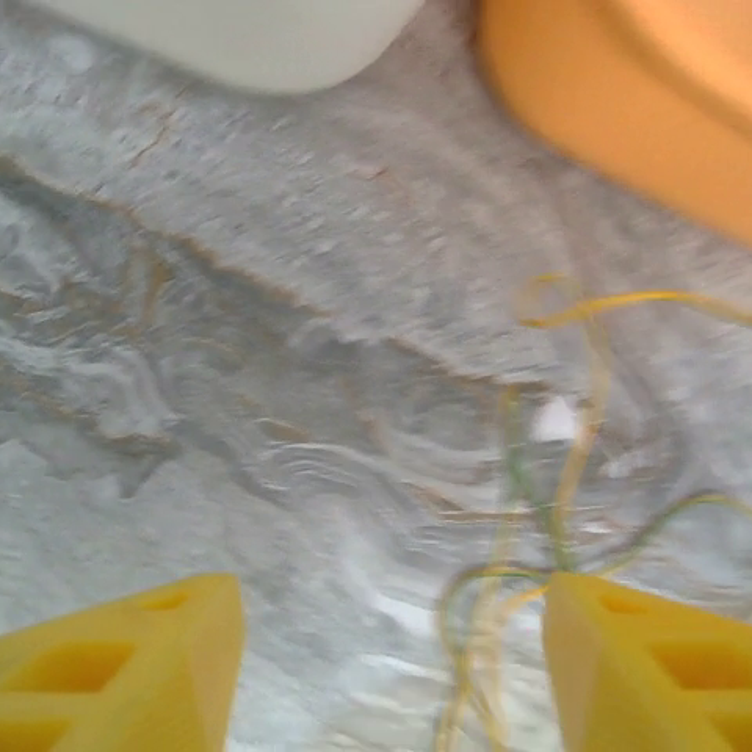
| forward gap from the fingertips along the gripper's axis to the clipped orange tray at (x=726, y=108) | 10.7 cm |
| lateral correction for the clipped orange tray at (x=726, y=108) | right |
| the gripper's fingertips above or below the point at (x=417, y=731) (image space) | above |
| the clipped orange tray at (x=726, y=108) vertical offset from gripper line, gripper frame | up by 6.6 cm |
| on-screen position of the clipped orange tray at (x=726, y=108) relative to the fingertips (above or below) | above |
